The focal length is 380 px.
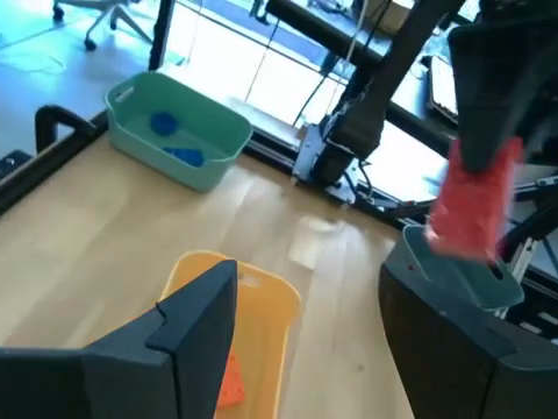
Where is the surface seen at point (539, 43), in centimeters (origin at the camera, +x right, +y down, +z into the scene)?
(13.1, -8.3, 18.9)

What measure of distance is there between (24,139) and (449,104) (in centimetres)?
167.9

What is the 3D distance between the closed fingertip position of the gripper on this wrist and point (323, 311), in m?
0.44

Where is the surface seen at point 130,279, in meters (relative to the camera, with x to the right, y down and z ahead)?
(-0.178, 0.084, 0.446)

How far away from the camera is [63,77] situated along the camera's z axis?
201.6 cm

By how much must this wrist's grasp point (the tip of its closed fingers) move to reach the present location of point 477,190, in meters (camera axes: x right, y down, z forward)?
(0.094, -0.030, 0.087)

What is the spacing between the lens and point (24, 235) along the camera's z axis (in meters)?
0.43

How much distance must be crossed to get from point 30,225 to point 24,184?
6.1 centimetres

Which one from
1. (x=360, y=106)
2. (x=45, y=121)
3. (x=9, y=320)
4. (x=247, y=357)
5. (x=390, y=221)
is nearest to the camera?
(x=9, y=320)

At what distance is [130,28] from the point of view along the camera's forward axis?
2561mm

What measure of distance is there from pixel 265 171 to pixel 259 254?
20.1cm

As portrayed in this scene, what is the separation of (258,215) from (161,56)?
1.98 meters

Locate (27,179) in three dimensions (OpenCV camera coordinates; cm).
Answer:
(-32.0, -3.7, 47.1)

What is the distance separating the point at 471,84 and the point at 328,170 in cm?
49.3

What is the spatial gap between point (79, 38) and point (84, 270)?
245.0cm

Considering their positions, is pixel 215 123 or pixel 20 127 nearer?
pixel 215 123

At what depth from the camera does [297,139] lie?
0.80m

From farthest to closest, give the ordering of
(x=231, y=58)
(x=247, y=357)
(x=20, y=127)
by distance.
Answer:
(x=231, y=58) > (x=20, y=127) > (x=247, y=357)

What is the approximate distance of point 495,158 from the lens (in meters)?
0.20

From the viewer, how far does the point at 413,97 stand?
1.11 meters

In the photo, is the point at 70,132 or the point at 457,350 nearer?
the point at 457,350

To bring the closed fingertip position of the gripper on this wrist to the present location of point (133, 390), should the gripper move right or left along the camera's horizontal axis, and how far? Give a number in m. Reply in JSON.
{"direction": "left", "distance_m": 0.027}

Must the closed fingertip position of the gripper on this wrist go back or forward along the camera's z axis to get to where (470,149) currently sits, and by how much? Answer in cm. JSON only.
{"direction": "forward", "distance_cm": 8.8}

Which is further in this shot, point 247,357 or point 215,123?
point 215,123

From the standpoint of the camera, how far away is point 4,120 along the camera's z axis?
1.64 m

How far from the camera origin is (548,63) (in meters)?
0.20

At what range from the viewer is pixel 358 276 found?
609mm
